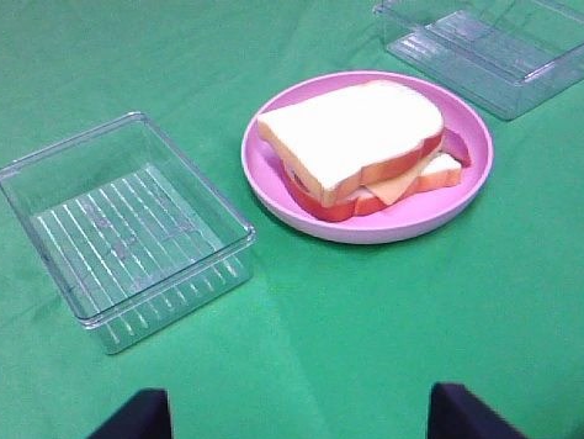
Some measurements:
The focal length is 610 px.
I'm curious, is the bread at (x=354, y=136) narrower than 7.1 centimeters? Write 1 for yes and 0 for no. 0
Down or up in the picture: which way must the bread at (x=354, y=136) go to end up at the plate at (x=423, y=212)? down
